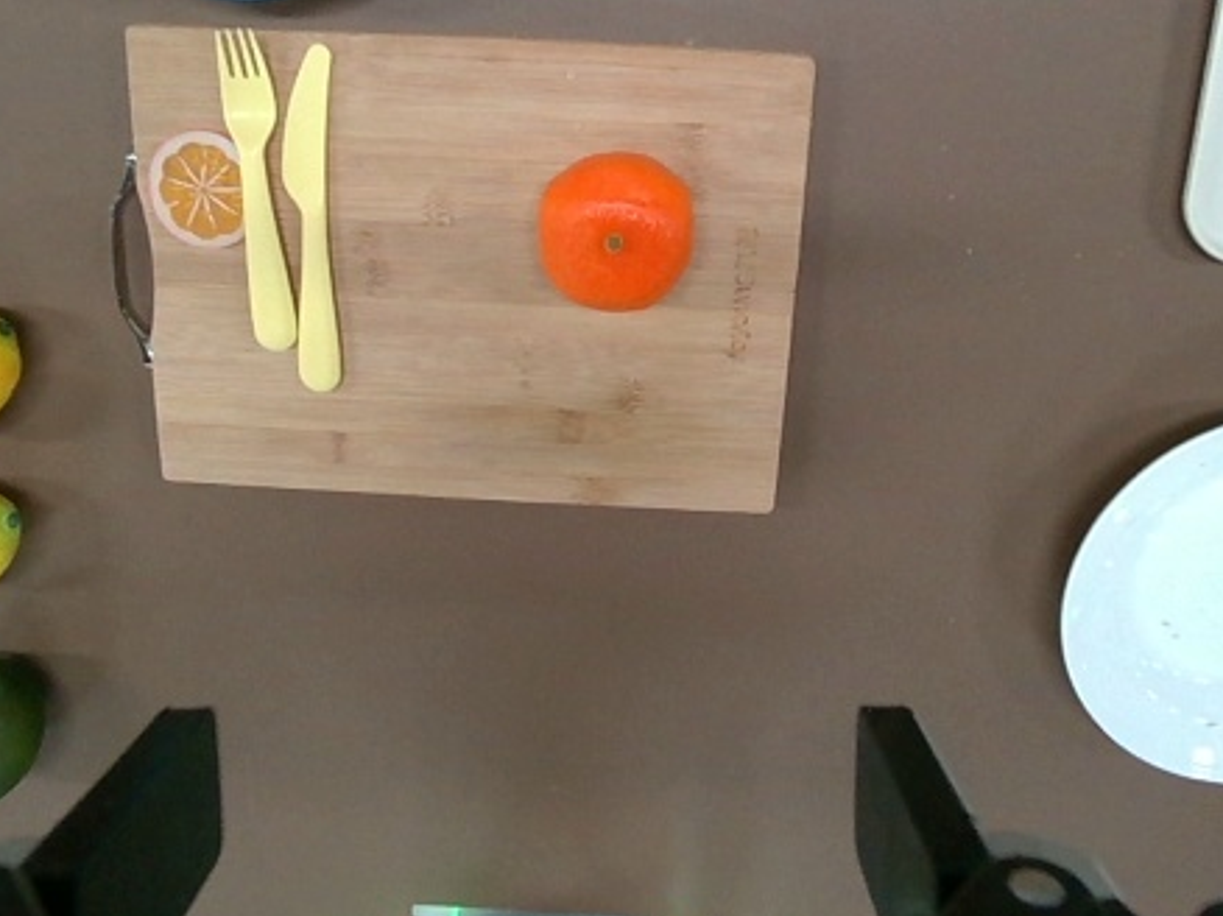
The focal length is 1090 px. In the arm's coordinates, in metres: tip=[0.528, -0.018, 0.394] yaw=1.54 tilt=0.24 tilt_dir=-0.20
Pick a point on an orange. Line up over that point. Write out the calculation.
Orange: pixel (615, 227)
Spot straight below the gripper: (613, 228)
Error right in the image ≈ 0.001 m
Error up in the image ≈ 0.001 m
Image right, in the arm's axes = (cos(yaw), sin(yaw)) = (cos(1.54), sin(1.54)) = (0.031, 1.000)
Image up, in the arm's axes = (-sin(yaw), cos(yaw)) = (-1.000, 0.031)
Move = error right × image right + error up × image up = 0.001 × (0.031, 1.000) + 0.001 × (-1.000, 0.031) = (-0.001, 0.001) m
New position = tip + move = (0.528, -0.018) + (-0.001, 0.001) = (0.527, -0.017) m
Length of the move = √((-0.001)² + 0.001²) = 0.001 m
Lined up to begin with (within 0.02 m)? 0.001 < 0.02, so yes
